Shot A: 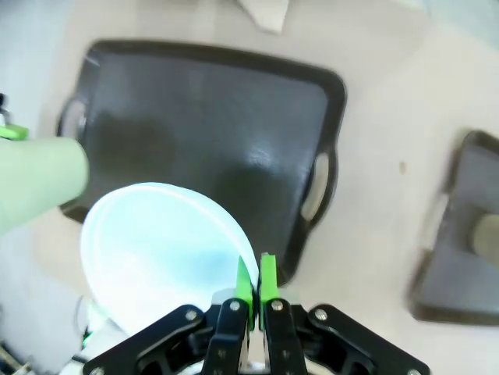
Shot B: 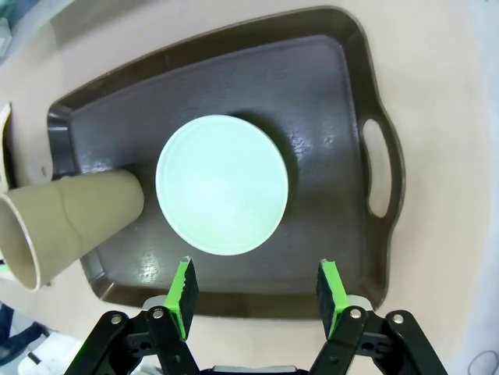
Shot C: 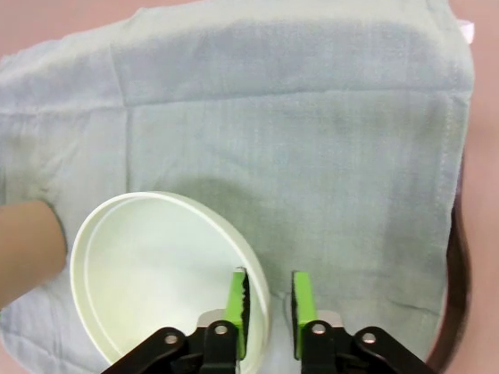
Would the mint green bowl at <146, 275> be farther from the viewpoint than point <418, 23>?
yes

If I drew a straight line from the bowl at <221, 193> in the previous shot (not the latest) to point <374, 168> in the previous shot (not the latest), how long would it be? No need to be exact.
0.14 m

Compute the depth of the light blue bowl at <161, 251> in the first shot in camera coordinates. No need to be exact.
0.17 m

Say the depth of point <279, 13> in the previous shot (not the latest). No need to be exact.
0.20 m

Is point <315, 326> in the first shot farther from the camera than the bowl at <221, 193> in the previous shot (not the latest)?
no

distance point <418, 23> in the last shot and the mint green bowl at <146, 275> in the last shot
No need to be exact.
0.20 m

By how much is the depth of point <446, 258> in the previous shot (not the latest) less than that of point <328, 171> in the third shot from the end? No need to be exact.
0.09 m

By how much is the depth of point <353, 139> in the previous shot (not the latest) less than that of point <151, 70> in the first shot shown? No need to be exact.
0.12 m

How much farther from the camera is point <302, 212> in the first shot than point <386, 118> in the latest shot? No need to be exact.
0.21 m

